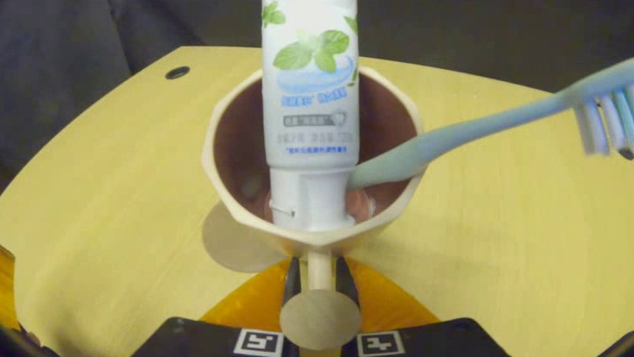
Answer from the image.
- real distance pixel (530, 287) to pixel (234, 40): 24.4in
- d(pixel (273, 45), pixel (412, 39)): 15.2in
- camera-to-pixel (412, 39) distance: 14.5in
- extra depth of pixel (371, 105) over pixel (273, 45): 1.2in
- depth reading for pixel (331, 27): 3.1in
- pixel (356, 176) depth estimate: 3.7in
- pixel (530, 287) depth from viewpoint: 5.9in
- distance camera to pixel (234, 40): 18.5in
